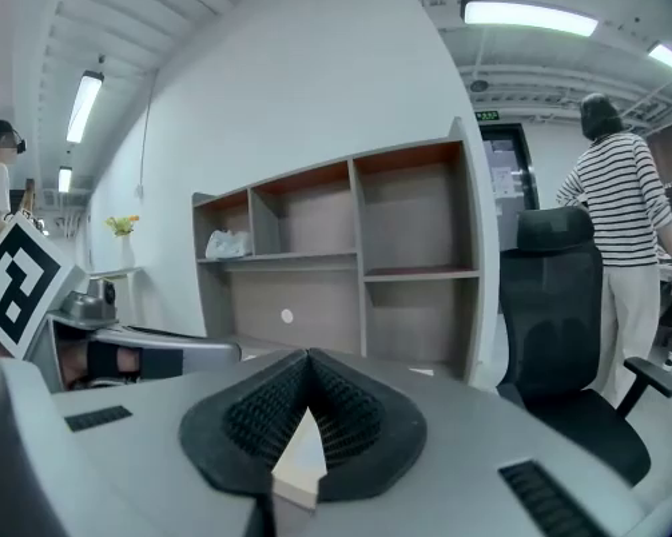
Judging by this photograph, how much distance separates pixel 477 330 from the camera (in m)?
0.386

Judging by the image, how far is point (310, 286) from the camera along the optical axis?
654 mm

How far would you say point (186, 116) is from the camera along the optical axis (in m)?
0.782

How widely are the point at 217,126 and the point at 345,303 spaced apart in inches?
38.13

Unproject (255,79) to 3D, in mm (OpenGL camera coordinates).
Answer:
(-319, 807, -603)

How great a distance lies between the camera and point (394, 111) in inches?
18.81

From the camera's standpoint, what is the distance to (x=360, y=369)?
84 millimetres

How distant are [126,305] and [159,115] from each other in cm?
138.7

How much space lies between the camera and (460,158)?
0.381 meters

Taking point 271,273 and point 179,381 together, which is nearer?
point 179,381

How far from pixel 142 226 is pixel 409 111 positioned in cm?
177.5

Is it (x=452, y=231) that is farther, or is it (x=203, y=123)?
(x=203, y=123)

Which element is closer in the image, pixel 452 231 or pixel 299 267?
pixel 452 231

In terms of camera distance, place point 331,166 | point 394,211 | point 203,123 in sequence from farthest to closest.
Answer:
point 203,123
point 394,211
point 331,166

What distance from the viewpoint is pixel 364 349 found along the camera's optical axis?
476mm

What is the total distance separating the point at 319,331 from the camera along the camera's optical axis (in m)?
0.668

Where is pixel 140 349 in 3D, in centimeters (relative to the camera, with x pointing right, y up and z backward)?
(-11.0, -5.0, -8.1)

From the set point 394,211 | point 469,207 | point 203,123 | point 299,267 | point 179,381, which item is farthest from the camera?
point 203,123

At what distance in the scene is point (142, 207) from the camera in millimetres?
1055

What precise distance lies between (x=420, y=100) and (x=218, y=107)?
89.4 cm

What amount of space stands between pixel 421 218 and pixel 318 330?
0.471 m

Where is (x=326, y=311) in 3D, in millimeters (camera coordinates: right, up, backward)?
(-29, -141, -649)

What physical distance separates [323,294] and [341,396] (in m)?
0.565
